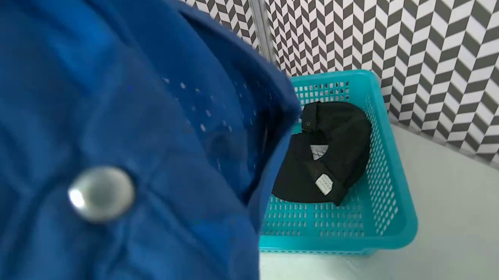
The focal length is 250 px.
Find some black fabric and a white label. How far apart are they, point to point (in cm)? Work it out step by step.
Black fabric: pixel (334, 123), depth ~ 48.2 cm
White label: pixel (324, 183), depth ~ 43.8 cm
Gap in the image plane ~ 10.4 cm
Depth gap = 48.2 - 43.8 = 4.4 cm
Total distance = sqrt(gap in the image plane**2 + depth gap**2) = sqrt(10.4**2 + 4.4**2) = 11.3 cm
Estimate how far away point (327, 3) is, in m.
0.524
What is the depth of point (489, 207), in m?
0.386
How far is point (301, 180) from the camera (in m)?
0.481
